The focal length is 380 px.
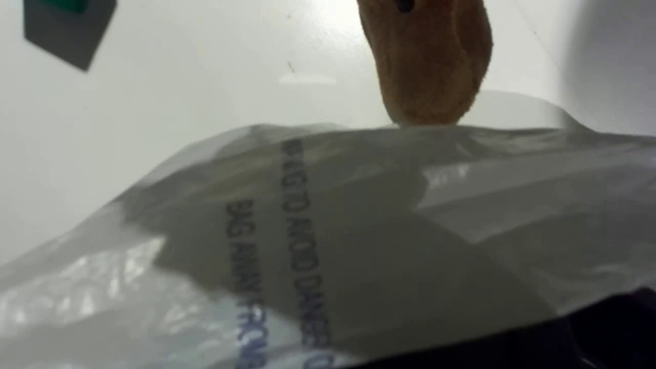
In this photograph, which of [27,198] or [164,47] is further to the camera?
[27,198]

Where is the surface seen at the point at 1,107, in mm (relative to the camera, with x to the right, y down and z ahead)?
(-170, -41, 195)

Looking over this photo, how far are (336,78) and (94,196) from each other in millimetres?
144

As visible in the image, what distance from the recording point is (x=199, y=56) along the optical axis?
0.568ft

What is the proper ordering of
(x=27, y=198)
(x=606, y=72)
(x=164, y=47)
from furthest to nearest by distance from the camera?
(x=27, y=198) > (x=164, y=47) > (x=606, y=72)

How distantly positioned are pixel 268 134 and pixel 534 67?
119 mm

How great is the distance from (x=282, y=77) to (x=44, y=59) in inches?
4.72

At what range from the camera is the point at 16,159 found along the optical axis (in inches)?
7.96

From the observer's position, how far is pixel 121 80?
0.595ft

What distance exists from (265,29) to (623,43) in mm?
146

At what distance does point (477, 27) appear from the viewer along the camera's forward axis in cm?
11.6

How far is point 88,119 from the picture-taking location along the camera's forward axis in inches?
7.46

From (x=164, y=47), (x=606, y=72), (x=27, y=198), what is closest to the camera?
(x=606, y=72)

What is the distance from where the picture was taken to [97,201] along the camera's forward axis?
202 millimetres

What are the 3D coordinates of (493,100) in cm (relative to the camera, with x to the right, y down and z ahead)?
(7.0, -3.7, 16.1)

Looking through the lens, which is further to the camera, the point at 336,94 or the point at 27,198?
the point at 27,198

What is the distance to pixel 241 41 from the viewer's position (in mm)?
169

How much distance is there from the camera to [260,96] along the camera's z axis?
174 millimetres

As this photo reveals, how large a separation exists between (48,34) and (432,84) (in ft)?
0.601

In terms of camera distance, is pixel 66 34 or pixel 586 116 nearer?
pixel 586 116

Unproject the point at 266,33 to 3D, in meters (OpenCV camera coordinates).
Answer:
(-0.028, -0.068, 0.166)

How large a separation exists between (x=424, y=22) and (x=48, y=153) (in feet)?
0.651

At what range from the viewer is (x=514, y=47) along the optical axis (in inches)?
6.10
